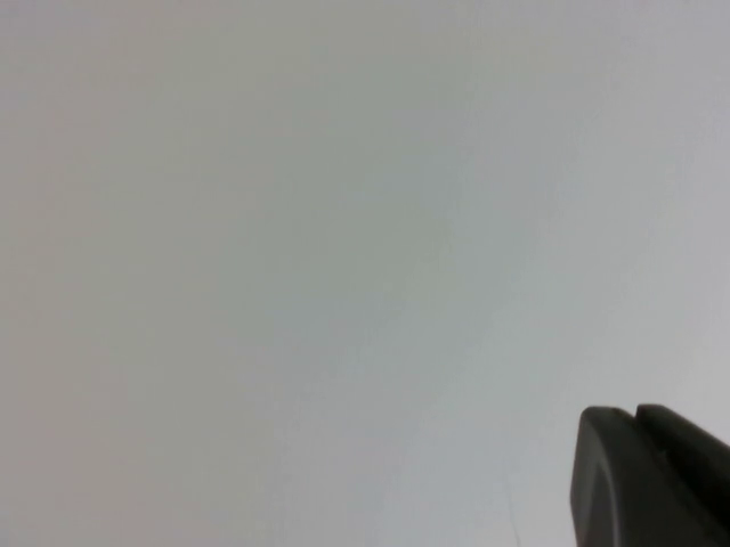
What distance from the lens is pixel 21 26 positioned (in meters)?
0.464

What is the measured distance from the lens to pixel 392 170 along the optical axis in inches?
19.90

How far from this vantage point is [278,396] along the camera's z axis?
0.551m

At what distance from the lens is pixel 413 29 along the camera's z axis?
1.547 ft

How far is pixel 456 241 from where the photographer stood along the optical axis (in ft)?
1.724

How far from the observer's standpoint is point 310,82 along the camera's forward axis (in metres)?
0.482

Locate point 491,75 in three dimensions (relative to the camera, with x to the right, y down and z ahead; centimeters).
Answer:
(9.0, -14.4, 48.3)

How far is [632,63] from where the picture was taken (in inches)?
19.15

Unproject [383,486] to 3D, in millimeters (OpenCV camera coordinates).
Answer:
(19, 170, 575)

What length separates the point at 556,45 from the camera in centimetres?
47.9

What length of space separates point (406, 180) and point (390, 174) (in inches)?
0.50

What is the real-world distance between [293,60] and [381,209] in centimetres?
12.2

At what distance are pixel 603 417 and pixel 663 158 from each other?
461 mm

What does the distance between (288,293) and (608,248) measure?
250 mm

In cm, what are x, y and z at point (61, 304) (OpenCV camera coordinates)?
(-22.9, 1.8, 52.9)

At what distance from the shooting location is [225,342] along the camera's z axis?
0.540 m

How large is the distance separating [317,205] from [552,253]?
0.184 metres

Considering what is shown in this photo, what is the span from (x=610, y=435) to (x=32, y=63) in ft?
1.593
